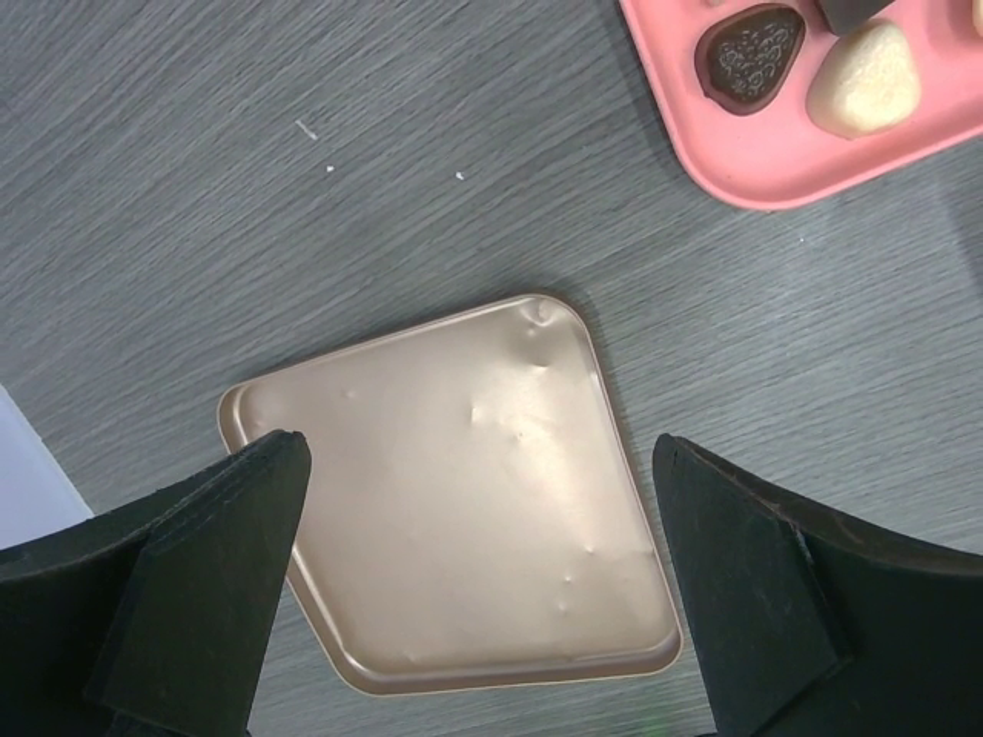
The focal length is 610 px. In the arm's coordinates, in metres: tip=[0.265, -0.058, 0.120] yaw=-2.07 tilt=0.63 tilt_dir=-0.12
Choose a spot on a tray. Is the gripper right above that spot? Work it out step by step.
Tray: at (476, 551)
Going straight down, the gripper lands at: (548, 344)
Offset right in the image ≈ -0.031 m
Offset up in the image ≈ -0.106 m
Image right, in the arm's axes = (cos(yaw), sin(yaw)) = (cos(-2.07), sin(-2.07)) = (-0.479, -0.878)
Image up, in the arm's axes = (-sin(yaw), cos(yaw)) = (0.878, -0.479)
Move = offset right × image right + offset up × image up = -0.031 × (-0.479, -0.878) + (-0.106) × (0.878, -0.479) = (-0.078, 0.078) m
New position = tip + move = (0.265, -0.058) + (-0.078, 0.078) = (0.187, 0.020) m
Length of the move = √((-0.078)² + 0.078²) = 0.110 m
Lined up (within 0.02 m)? 0.110 ≥ 0.02, so no
